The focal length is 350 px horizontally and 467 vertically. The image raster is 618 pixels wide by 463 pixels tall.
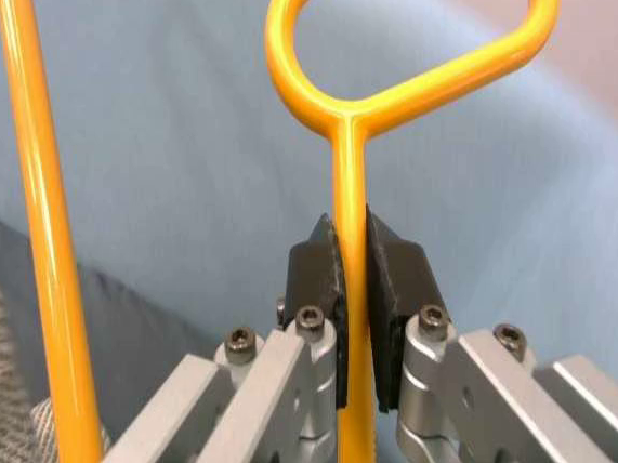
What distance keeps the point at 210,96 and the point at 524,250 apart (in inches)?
13.09

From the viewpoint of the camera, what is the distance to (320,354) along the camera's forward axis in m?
0.08

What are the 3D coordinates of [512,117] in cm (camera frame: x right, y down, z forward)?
(18.4, -7.7, 31.4)

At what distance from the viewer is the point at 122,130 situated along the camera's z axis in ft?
1.30

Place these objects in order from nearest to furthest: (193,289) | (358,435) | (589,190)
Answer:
(358,435), (589,190), (193,289)

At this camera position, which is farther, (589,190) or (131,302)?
(131,302)

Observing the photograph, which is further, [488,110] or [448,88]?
[488,110]

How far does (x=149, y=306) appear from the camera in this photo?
0.45 m

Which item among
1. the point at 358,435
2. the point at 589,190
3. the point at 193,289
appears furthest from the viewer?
the point at 193,289

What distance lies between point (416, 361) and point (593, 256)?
0.976 ft

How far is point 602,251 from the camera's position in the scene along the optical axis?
0.29 m

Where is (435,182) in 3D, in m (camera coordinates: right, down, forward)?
(0.125, -0.036, 0.344)

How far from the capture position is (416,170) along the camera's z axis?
345mm

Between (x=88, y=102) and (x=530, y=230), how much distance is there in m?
0.47

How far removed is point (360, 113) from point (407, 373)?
2.80 inches

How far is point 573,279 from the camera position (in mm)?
295

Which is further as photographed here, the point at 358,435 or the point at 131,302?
the point at 131,302

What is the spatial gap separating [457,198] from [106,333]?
1.311 ft

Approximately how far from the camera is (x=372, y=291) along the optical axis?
0.11m

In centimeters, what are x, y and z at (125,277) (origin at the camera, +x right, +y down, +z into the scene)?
(-23.4, 4.4, 44.8)

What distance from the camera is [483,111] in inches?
12.53

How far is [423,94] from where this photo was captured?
0.420ft

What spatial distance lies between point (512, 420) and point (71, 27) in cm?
46.1
